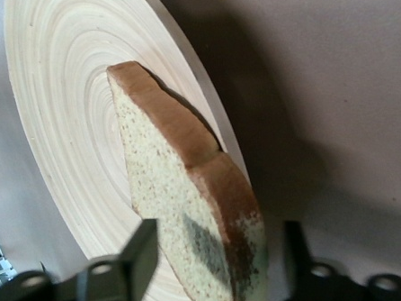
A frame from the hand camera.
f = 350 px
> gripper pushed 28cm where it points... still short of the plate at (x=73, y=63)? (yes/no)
No
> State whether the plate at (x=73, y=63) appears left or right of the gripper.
Left
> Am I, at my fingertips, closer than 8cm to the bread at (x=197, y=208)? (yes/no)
Yes
